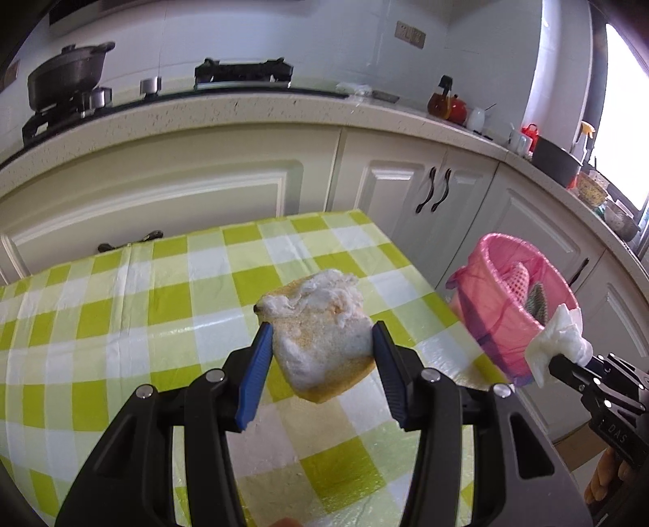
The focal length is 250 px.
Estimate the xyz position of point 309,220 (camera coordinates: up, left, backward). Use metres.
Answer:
(0.079, 0.024, -0.421)

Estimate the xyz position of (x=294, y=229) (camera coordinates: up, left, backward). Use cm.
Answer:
(6.0, 4.5, -39.4)

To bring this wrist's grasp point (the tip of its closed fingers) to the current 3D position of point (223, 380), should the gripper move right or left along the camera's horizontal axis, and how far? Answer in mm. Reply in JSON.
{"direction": "left", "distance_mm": 33}

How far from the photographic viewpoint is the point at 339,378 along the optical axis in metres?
0.108

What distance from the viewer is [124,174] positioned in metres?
0.255

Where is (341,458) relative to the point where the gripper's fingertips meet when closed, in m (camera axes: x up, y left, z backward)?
(-0.128, -0.016, -0.036)

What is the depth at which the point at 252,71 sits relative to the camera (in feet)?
1.298

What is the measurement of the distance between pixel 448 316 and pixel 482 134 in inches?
36.52

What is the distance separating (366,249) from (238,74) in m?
0.450

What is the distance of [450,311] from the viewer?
1.029ft

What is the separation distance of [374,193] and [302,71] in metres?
0.631

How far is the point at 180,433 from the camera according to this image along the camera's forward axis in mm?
155

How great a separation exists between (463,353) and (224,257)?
337mm

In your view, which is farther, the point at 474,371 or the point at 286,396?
the point at 474,371

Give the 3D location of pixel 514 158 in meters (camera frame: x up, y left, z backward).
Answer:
(0.332, -0.583, -0.542)

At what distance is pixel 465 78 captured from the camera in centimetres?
75.4

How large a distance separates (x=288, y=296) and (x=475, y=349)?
0.895ft

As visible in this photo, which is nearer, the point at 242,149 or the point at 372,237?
the point at 242,149

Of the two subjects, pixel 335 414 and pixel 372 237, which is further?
pixel 372 237

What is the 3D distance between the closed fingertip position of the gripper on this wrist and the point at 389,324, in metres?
0.175

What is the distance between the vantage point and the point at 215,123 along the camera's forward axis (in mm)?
259

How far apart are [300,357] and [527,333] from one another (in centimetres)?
28.5

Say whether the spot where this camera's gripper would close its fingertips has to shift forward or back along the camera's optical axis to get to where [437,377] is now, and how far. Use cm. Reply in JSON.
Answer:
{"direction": "back", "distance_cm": 5.9}

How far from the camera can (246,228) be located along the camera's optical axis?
378 millimetres

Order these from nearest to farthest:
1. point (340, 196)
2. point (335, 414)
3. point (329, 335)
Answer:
point (329, 335), point (335, 414), point (340, 196)

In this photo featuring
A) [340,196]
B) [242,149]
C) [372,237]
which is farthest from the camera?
[340,196]

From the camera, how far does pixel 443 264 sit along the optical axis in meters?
0.897
